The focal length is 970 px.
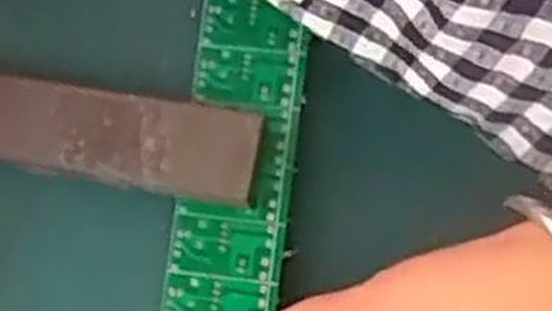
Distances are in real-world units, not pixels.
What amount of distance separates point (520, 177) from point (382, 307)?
91 millimetres

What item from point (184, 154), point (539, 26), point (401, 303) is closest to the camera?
point (539, 26)

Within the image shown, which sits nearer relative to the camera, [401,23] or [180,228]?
[401,23]

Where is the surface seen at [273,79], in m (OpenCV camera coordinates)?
(-0.001, -0.027, 0.343)

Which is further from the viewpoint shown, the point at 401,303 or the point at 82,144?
the point at 82,144

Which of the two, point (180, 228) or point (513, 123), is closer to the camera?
point (513, 123)

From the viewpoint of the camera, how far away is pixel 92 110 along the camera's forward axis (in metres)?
0.328

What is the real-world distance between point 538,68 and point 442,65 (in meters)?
0.028

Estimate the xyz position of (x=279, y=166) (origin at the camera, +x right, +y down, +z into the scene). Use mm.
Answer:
(1, 4, 337)

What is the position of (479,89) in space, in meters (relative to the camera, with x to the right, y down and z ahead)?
(0.059, -0.019, 0.289)

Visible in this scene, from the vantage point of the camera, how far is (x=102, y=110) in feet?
1.072

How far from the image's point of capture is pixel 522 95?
0.939ft

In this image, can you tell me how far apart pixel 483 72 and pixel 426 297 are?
6.7cm

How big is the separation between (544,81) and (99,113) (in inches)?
5.65

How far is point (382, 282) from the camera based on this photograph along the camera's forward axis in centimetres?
29.2

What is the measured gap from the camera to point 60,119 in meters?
0.329

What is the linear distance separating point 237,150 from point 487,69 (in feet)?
0.287

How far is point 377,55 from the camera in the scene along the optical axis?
12.28 inches

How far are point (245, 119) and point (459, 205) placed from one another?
0.088 m

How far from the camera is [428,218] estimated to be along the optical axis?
35.8cm

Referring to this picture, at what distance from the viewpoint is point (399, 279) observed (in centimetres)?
28.9

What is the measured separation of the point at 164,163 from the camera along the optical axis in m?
0.324

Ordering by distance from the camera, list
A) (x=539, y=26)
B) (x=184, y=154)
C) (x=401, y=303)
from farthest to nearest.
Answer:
(x=184, y=154) > (x=401, y=303) > (x=539, y=26)
